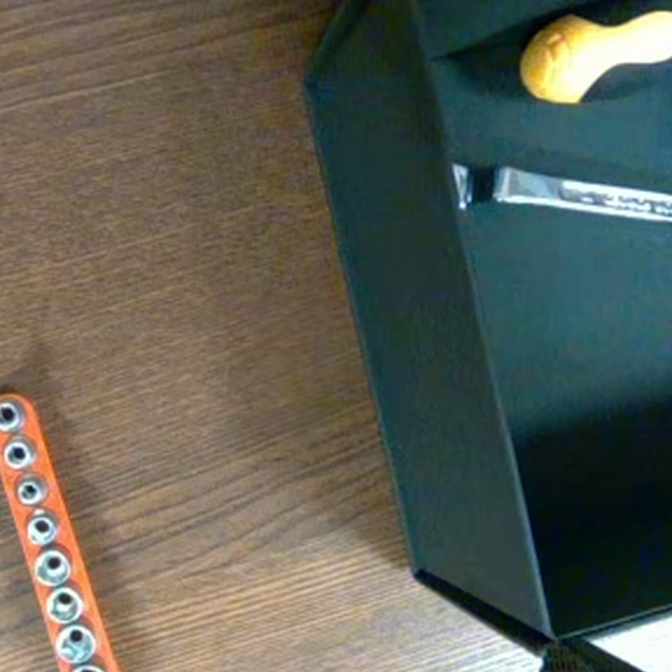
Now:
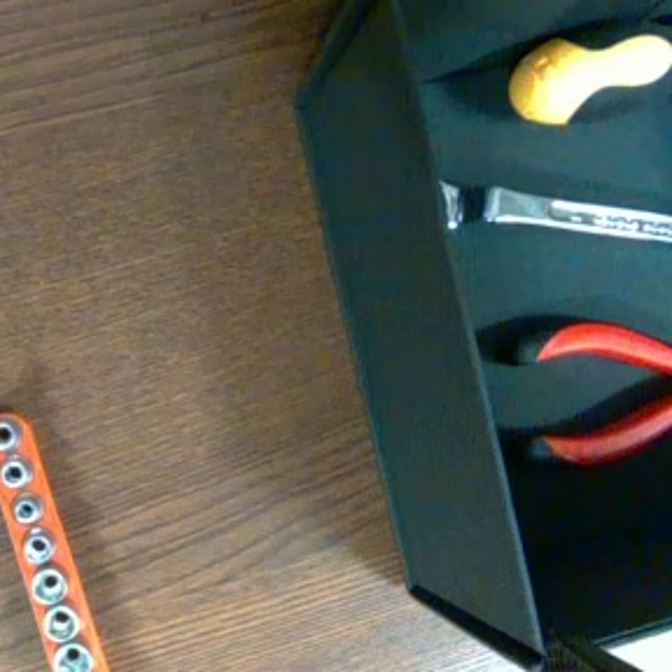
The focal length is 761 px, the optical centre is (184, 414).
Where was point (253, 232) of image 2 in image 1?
[259, 211]
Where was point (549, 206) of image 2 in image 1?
[560, 187]
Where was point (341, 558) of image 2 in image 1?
[346, 542]
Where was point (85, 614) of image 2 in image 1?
[88, 596]
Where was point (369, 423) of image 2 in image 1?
[376, 406]
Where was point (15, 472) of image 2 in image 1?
[18, 453]
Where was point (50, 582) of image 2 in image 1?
[53, 563]
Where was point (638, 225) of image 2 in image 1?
[650, 206]
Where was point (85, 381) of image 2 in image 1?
[89, 362]
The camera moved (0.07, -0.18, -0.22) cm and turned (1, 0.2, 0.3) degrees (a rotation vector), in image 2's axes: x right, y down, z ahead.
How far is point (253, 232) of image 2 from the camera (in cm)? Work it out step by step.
In image 1: (259, 211)
Lens distortion: small
With the camera's turn undone = (259, 211) rotated by (-1, -0.2, -0.3) degrees = (255, 225)
Shift in y = 225 - 232 = -7 px, too small to triangulate
Estimated depth ≈ 26.7 cm
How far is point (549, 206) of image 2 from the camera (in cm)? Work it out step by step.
In image 1: (560, 187)
Lens distortion: small
With the camera's turn undone = (560, 187) rotated by (-1, -0.2, -0.3) degrees = (554, 200)
Shift in y = 200 - 206 = -6 px, too small to triangulate
Estimated depth ≈ 26.5 cm
